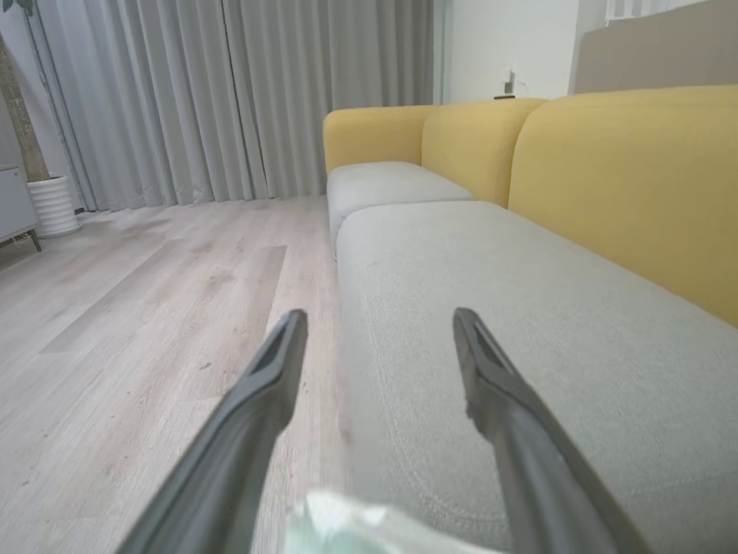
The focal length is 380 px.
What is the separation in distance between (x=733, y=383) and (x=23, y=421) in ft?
4.648

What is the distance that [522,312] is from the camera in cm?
55.9

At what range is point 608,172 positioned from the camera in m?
0.838

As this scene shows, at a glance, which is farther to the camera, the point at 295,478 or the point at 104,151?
the point at 104,151

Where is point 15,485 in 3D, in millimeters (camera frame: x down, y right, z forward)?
(434, -737, 742)

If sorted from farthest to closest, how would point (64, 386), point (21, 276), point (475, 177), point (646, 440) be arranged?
point (21, 276) → point (475, 177) → point (64, 386) → point (646, 440)

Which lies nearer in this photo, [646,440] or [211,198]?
[646,440]

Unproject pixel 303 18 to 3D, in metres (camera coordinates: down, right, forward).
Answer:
(-1.927, -0.488, 2.858)

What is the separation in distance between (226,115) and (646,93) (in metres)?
2.945

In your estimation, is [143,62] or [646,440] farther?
[143,62]

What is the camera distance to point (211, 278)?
1.686 meters

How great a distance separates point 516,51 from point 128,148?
289.5 centimetres

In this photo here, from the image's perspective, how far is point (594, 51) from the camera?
1282 mm

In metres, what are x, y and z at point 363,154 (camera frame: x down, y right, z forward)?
(-0.780, -0.033, 2.434)

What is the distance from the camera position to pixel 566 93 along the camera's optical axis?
1.430 metres

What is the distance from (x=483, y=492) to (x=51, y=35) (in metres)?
3.848

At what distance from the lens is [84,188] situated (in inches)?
121.20

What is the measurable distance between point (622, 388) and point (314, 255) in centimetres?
161.2

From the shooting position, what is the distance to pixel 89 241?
2.314 meters

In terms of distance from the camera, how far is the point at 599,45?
4.108ft

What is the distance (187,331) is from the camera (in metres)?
1.288

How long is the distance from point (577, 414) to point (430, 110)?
2340mm

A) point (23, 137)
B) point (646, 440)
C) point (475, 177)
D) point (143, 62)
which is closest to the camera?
point (646, 440)
